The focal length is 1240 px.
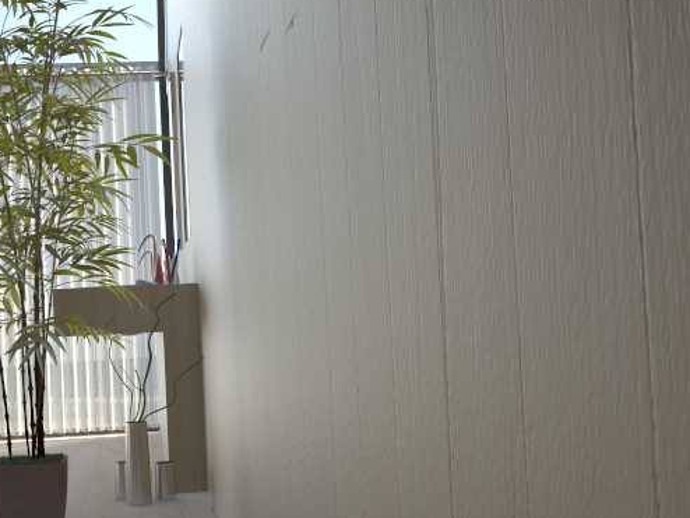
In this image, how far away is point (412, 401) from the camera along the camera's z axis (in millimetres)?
1011

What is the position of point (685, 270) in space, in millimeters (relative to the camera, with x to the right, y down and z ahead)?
(136, 5, 503)

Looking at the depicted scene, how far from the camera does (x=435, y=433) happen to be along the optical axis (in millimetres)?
938

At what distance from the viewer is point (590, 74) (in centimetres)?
60

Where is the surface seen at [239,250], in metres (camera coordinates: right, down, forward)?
(-0.23, -0.02, 2.64)

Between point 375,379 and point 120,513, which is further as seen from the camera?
point 120,513

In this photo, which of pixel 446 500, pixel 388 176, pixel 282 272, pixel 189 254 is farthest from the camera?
pixel 189 254

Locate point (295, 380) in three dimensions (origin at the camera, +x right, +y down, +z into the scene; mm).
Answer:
(-71, 175, 1773)

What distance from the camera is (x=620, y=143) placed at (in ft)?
1.84

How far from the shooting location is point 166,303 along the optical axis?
456 cm

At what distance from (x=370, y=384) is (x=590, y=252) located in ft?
1.99

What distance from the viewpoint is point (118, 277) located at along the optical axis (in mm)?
6963

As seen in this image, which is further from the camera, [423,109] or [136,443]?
[136,443]

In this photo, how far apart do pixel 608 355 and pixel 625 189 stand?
82mm

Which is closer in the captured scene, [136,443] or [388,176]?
[388,176]

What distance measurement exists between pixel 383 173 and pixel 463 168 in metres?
0.27

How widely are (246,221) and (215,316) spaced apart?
1154 millimetres

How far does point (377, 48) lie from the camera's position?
109 centimetres

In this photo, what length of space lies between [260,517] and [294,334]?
2.51ft

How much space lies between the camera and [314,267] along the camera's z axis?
1.53 m

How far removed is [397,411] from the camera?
1073 mm

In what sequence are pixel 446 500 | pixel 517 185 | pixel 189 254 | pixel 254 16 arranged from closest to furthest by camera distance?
pixel 517 185, pixel 446 500, pixel 254 16, pixel 189 254

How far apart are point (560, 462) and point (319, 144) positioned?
0.85 meters
